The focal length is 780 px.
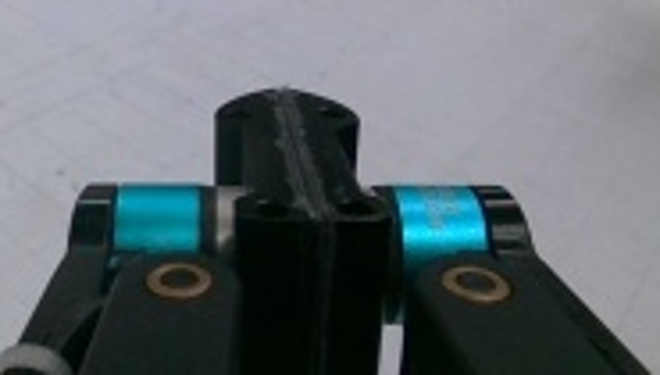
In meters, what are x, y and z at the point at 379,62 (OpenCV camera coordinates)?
(0.022, -0.057, 0.359)

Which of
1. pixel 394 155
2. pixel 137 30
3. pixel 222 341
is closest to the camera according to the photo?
pixel 222 341

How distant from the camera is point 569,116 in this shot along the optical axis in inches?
13.94

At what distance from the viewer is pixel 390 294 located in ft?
0.27

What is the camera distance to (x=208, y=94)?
309mm

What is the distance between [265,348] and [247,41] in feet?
0.94

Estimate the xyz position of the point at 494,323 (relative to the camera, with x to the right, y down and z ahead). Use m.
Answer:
(0.013, 0.011, 0.069)

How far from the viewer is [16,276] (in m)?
0.21

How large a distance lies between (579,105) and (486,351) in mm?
318

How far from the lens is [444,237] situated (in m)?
0.08

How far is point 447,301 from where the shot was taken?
71 mm

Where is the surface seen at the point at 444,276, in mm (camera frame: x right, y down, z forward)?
(10, 8, 75)

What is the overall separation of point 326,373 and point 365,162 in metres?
0.22

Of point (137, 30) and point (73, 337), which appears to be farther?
point (137, 30)

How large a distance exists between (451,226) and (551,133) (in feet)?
0.88

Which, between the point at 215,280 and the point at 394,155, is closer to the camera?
the point at 215,280

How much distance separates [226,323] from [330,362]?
19mm

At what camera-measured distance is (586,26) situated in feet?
1.43

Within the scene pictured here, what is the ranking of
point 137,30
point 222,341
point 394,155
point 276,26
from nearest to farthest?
point 222,341
point 394,155
point 137,30
point 276,26

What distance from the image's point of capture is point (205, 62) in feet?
1.07

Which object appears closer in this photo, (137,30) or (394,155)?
(394,155)

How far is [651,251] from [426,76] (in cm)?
11.8

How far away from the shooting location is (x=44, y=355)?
0.07 metres
